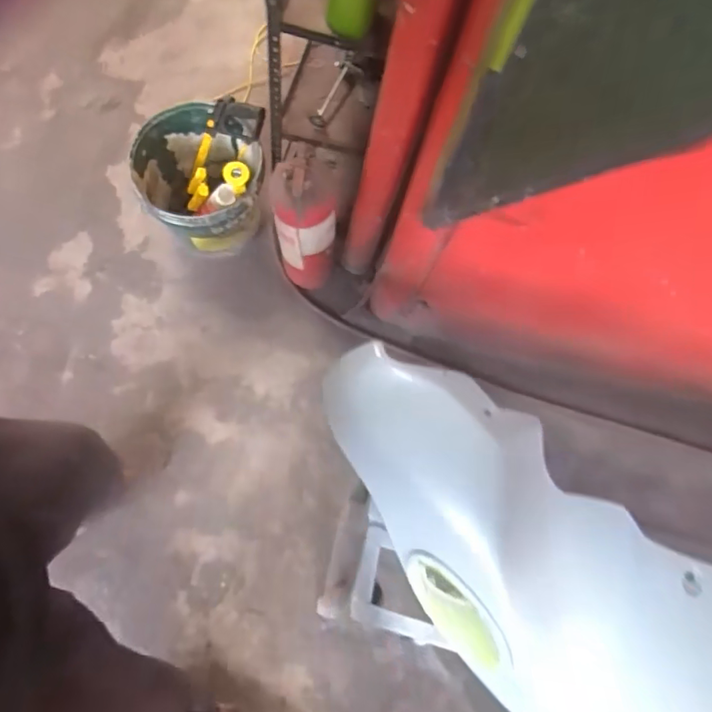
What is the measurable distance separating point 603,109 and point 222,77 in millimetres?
1484

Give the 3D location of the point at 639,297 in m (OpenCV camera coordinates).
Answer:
(0.477, -0.117, 0.986)

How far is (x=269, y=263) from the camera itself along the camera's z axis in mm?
1371

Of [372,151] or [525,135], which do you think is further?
[372,151]

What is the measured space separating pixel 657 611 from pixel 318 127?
37.31 inches

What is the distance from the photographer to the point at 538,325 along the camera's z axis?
3.818ft

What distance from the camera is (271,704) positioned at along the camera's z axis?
1.160m

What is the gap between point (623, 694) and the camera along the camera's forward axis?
0.774 m

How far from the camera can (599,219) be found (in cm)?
80.8

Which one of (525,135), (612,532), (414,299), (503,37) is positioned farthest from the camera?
(414,299)

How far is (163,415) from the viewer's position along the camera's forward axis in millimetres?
1281

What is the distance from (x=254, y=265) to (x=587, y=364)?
81.9cm

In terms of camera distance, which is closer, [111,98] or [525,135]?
[525,135]

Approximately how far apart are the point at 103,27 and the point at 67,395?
3.878ft

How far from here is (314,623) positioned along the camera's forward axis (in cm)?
123.0

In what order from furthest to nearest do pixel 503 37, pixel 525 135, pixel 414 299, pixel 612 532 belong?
pixel 414 299, pixel 612 532, pixel 525 135, pixel 503 37

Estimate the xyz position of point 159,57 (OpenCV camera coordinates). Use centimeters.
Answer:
(-62.3, -94.9, 147.8)

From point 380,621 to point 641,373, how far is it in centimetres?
77.0

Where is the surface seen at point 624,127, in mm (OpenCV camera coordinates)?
(282, -251, 576)

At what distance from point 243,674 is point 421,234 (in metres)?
0.962

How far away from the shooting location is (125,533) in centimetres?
118.4

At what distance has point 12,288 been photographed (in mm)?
1313
